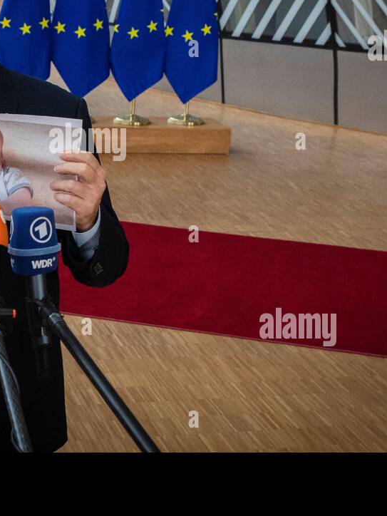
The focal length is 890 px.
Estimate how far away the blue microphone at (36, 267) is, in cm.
150.0
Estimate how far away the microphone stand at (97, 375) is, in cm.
119.3
